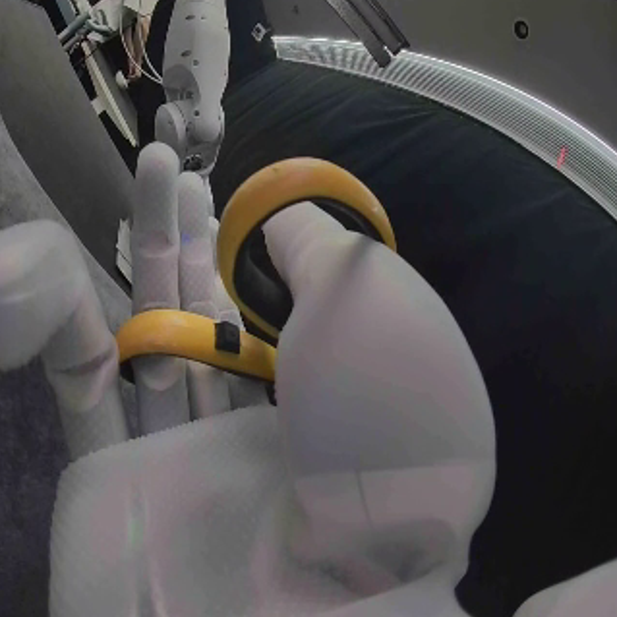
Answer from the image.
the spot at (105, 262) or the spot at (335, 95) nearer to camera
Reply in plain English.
The spot at (105, 262) sits closer.
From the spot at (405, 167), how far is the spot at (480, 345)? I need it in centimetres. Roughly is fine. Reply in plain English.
Close to 81 cm.
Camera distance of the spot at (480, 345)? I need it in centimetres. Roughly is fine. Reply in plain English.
That's 80 cm.
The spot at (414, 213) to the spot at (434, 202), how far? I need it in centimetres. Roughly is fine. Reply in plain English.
My estimate is 11 cm.
